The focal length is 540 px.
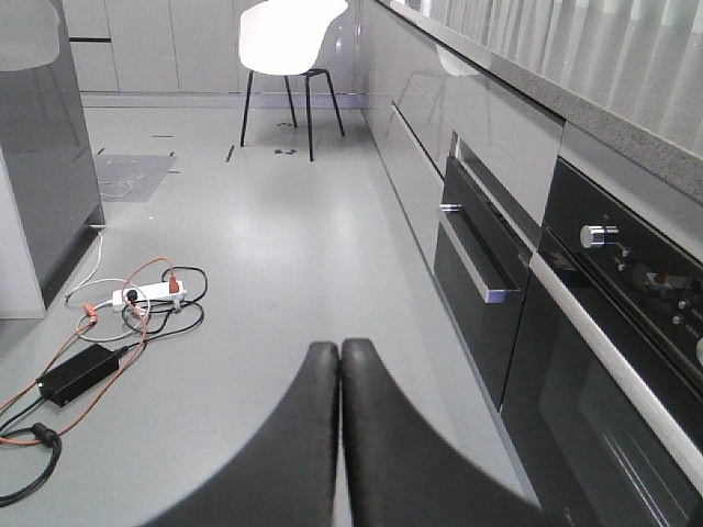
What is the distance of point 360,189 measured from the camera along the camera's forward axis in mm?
2604

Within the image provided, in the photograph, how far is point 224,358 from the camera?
59.55 inches

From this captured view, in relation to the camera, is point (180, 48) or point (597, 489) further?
point (180, 48)

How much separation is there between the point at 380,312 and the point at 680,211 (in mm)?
1201

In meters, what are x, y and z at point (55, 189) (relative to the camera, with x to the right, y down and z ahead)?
(-0.911, -0.165, 1.764)

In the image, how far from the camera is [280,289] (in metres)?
1.833

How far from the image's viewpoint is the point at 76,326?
1620 mm

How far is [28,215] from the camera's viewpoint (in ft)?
5.184

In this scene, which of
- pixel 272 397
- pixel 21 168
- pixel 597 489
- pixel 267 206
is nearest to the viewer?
pixel 597 489

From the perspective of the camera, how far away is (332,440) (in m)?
0.081

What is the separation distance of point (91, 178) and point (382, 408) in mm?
2227

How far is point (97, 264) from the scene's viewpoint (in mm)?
1939

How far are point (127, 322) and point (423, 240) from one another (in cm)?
98.8

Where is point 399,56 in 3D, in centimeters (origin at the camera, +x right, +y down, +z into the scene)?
(24.5, -73.9, 218.3)

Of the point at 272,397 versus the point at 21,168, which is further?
the point at 21,168

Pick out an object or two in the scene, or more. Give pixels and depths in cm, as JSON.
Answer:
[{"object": "white chair", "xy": [291, 22], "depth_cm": 288.5}]

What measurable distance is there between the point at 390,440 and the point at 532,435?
104.3cm

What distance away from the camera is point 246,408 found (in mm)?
1350
